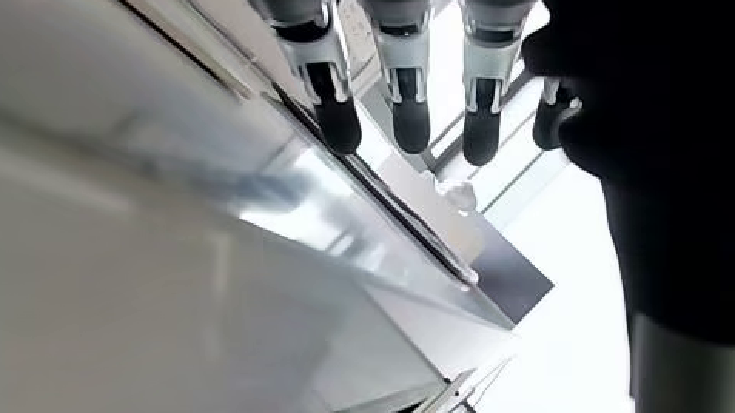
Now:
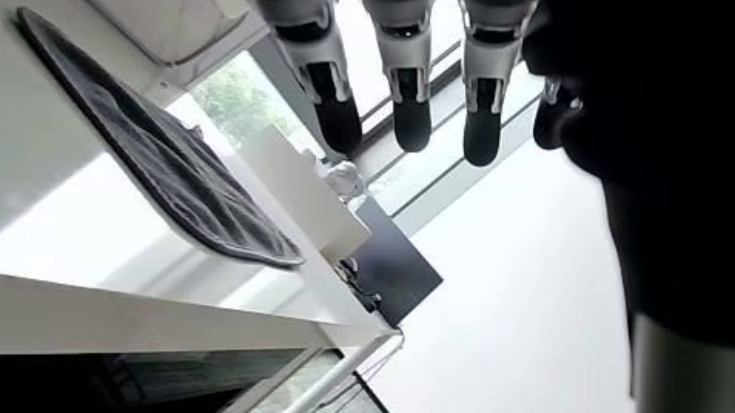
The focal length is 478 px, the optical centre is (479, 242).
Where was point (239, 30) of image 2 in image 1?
[368, 66]
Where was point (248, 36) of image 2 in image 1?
[375, 71]
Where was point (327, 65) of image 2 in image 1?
on the gripper
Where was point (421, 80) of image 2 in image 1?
on the gripper
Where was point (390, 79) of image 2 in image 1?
on the gripper
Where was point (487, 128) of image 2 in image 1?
on the gripper
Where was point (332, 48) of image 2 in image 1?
on the gripper
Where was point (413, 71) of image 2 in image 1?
on the gripper
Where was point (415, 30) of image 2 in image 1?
on the gripper
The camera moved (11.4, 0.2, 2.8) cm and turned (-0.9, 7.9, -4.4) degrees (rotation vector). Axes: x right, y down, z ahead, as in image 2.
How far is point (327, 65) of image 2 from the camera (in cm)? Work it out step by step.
In image 1: it moves with the camera, so can't triangulate
Depth ≈ 14.3 cm
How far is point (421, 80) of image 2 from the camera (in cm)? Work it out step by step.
In image 1: it moves with the camera, so can't triangulate
Depth ≈ 16.6 cm
